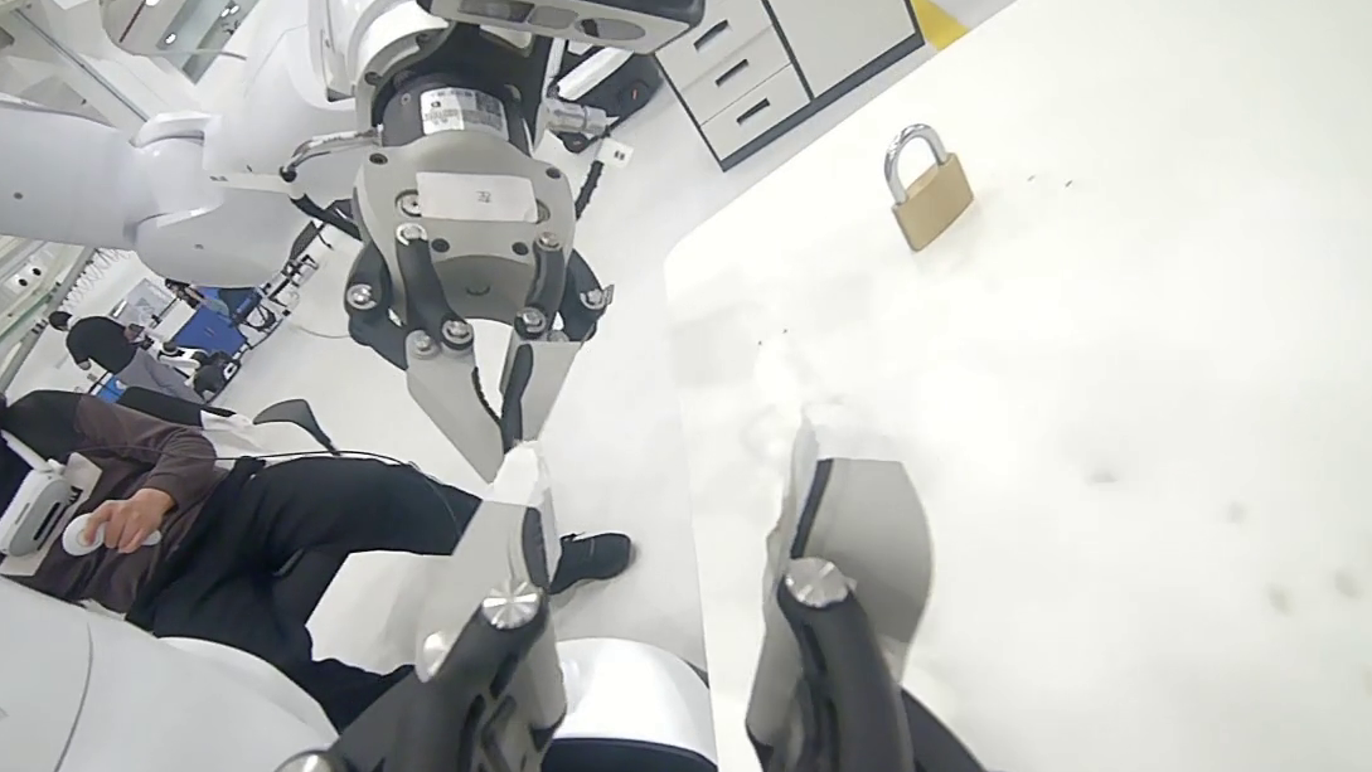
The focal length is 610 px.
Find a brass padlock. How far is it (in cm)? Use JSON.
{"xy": [925, 205], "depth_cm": 33.4}
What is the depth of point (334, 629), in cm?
209.9
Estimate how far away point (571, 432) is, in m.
1.834
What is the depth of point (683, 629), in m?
1.183
